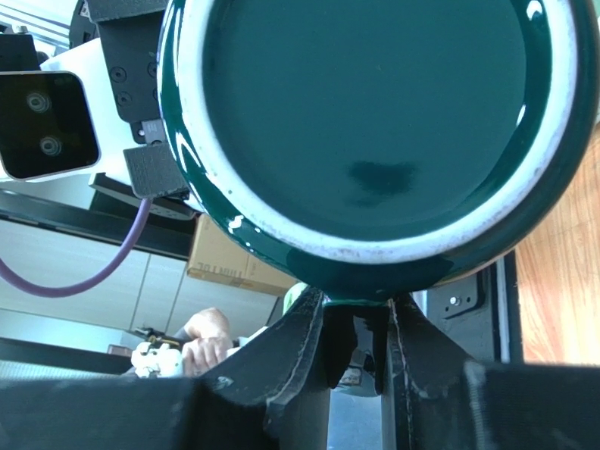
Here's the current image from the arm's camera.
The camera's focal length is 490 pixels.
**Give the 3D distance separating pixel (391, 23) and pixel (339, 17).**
~10 mm

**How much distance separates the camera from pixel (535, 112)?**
~92 mm

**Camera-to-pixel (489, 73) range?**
~94 mm

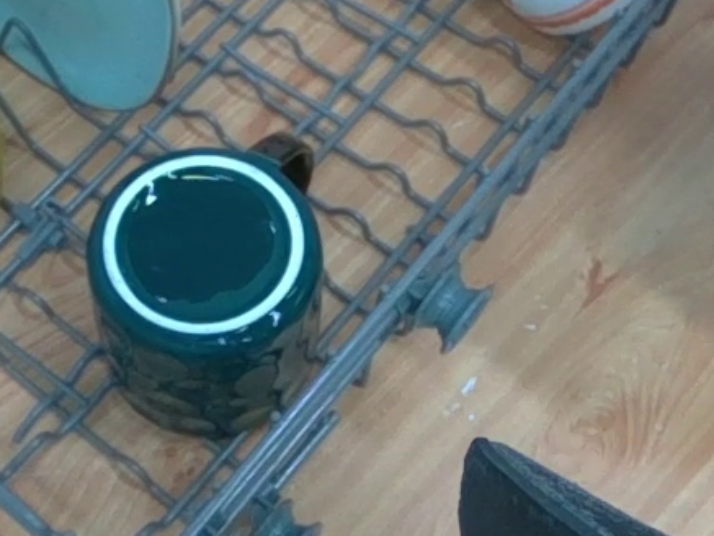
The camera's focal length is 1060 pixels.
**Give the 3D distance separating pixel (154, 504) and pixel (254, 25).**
~238 mm

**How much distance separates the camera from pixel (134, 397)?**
~409 mm

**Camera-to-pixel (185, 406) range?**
~396 mm

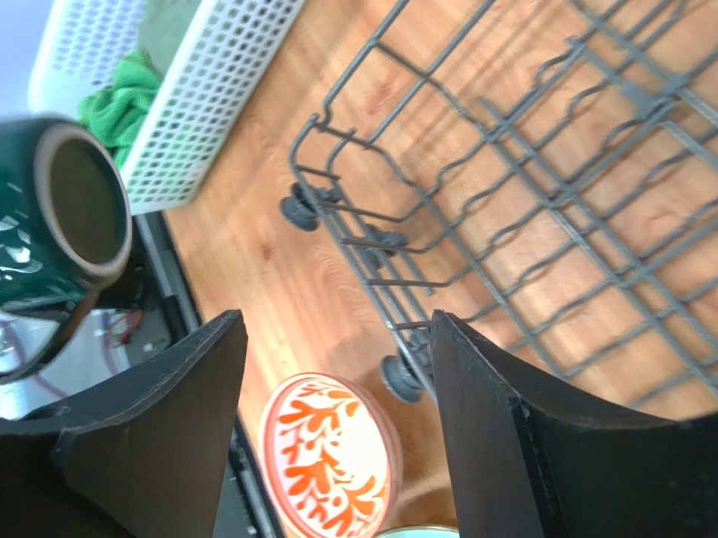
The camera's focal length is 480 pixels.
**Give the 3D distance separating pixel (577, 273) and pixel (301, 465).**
~236 mm

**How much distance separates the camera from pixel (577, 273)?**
~282 mm

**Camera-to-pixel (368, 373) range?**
~369 mm

